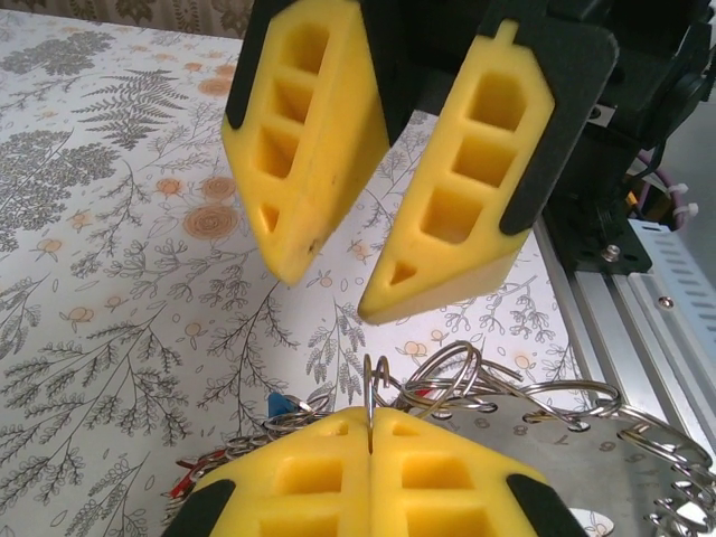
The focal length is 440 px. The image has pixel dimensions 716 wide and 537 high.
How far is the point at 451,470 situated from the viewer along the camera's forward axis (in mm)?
72

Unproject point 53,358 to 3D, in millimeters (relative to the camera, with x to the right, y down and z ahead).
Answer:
(-171, 49, 239)

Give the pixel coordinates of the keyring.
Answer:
(604, 388)

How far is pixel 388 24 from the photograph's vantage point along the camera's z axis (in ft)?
0.352

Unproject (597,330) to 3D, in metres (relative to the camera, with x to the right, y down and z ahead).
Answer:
(0.161, 0.042, 0.296)

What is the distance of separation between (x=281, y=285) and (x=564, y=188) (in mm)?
254

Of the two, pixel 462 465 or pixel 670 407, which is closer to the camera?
pixel 462 465

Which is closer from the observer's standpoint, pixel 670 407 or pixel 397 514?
pixel 397 514

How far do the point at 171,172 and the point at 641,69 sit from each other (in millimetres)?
343

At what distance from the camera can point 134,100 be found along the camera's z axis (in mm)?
431

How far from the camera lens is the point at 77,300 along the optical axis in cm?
26.6

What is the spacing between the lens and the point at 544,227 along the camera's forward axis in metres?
0.365

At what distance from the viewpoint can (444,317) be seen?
0.289 m

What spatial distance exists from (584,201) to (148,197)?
0.355m

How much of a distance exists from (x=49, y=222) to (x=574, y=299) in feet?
1.249

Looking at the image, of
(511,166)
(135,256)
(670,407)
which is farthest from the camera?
(135,256)

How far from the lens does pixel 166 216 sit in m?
0.324

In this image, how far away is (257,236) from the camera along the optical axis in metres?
0.100
